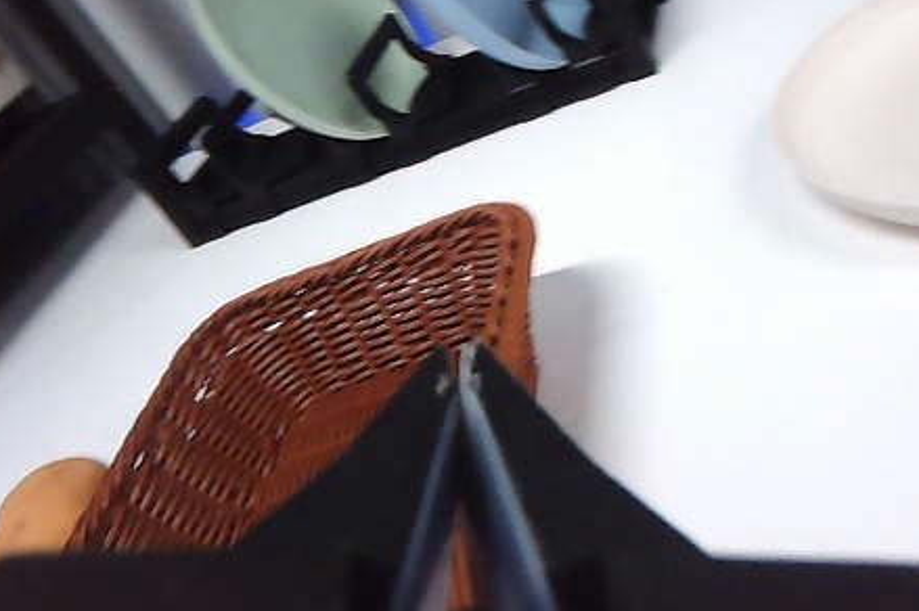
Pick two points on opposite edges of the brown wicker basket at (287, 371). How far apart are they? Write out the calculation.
Real span ≈ 20.0 cm
Opposite edges: (97, 492), (528, 269)
Span in the image = √((528 − 97)² + (492 − 269)²) = 485 px
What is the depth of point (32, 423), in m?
0.640
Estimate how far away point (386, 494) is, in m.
0.088
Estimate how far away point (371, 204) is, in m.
0.645
